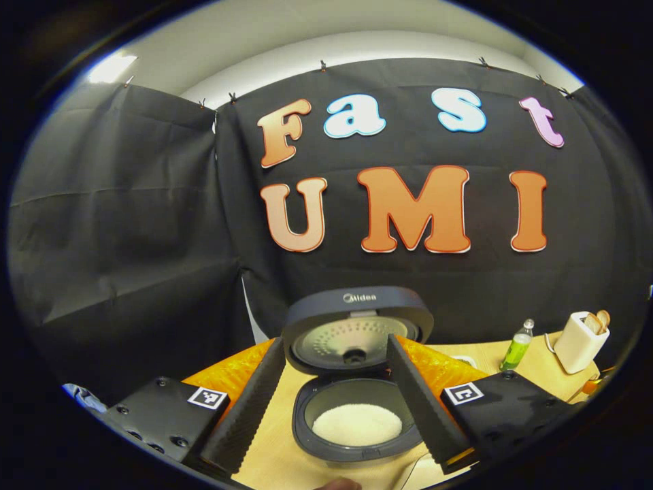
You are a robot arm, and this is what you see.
> distance from camera to the spot at pixel column 164, row 180? Measure in millimetres. Reply in plain English.
The spot at pixel column 164, row 180 sits about 682 millimeters away.
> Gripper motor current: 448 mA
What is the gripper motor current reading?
448 mA
> Distance of the spot at pixel column 234, row 248 from the lens? Measure in millimetres. Reply in plain English.
1052 millimeters or so.
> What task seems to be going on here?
Possibly opening or closing a rice cooker
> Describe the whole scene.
Two dark and orange gripper jaws with square black-and-white markers reach in from the bottom of a round fisheye view. Between them an appliance stands open on a light wooden table, with a green bottle and a white holder to the right. Behind the table hangs a black curtain with big colourful letters, and a bright ceiling light is at the upper left.
> Find the distance between the rice cooker at column 356, row 380 and the camera. Measure in millimetres. Reply in plain English.
Somewhere near 368 millimeters.
> What's the camera-distance offset of the spot at pixel column 307, row 278 beyond the spot at pixel column 443, row 102? Measure in millimetres. Reply in plain English.
It's 359 millimeters deeper.
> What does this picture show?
A fisheye view from a gripper shows its two jaws in front of an open appliance on a table, with a black curtain of large letters behind it.
